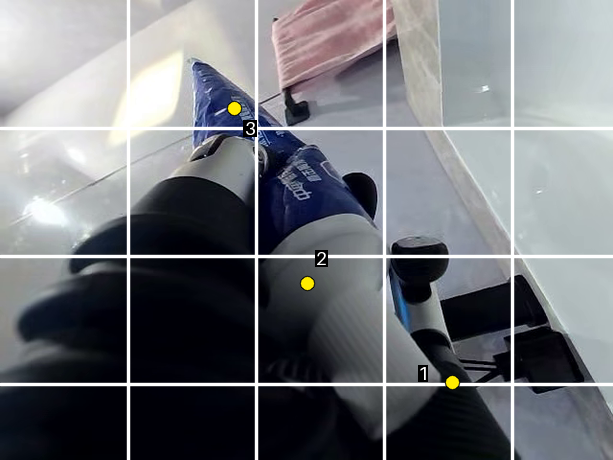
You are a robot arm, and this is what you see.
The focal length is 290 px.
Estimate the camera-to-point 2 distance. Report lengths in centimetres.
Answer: The camera is separated from point 2 by 6.6 cm.
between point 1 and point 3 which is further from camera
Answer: Of point 1 and point 3, the more distant from the viewpoint is point 3.
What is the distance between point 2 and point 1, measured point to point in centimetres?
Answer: The straight-line distance between point 2 and point 1 is 3.7 cm.
